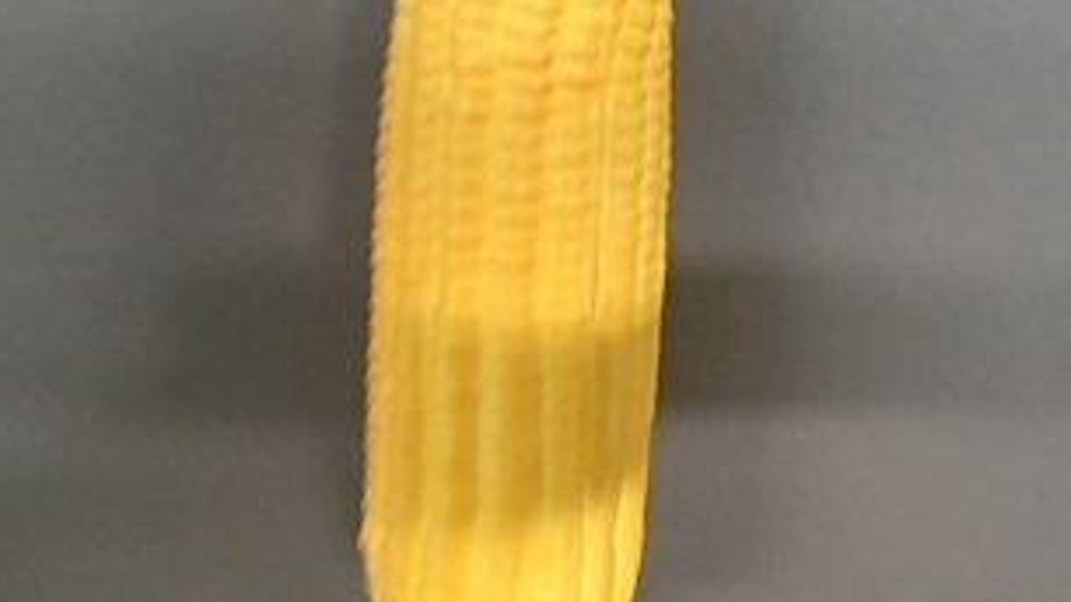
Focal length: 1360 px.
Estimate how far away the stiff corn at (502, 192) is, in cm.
21.3
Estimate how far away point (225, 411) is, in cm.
26.0
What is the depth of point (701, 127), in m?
0.244
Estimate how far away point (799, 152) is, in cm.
24.5
